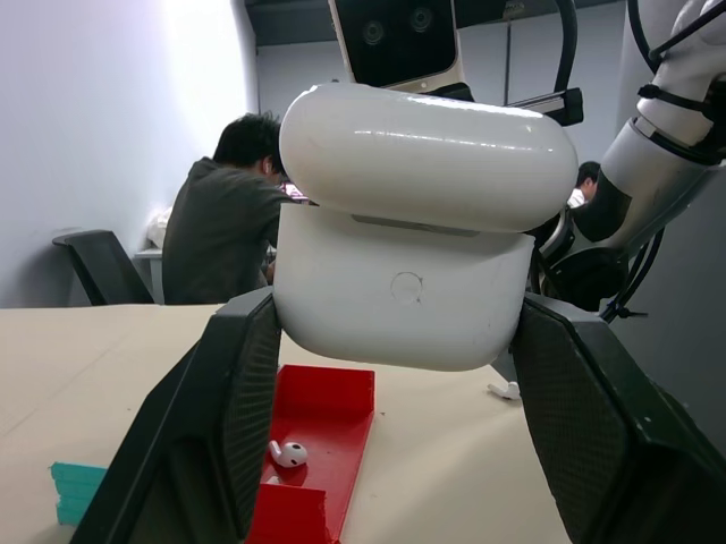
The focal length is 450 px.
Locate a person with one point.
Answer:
(220, 232)

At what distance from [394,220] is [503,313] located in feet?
0.093

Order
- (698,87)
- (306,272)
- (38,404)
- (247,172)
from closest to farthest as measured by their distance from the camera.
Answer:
(306,272) → (698,87) → (38,404) → (247,172)

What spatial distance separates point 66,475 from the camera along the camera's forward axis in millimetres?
243

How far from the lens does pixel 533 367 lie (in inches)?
3.45

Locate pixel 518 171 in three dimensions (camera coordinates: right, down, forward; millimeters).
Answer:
(26, -17, 74)

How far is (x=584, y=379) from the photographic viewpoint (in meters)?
0.066

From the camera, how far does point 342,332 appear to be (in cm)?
9.0

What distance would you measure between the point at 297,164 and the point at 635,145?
308mm

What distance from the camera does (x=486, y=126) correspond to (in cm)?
7.6

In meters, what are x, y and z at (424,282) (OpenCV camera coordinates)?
(0.012, 0.002, 0.087)

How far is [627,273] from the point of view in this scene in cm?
34.8

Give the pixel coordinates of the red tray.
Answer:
(330, 414)

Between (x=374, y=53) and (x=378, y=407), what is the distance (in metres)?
0.294

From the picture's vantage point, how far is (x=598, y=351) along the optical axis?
0.223 feet

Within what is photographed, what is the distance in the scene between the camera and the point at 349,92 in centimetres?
7.8

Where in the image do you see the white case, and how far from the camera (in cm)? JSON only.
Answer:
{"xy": [414, 289], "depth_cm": 8.8}

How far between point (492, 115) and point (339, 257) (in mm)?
38

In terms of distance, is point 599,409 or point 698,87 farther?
point 698,87

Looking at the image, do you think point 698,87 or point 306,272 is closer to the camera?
point 306,272
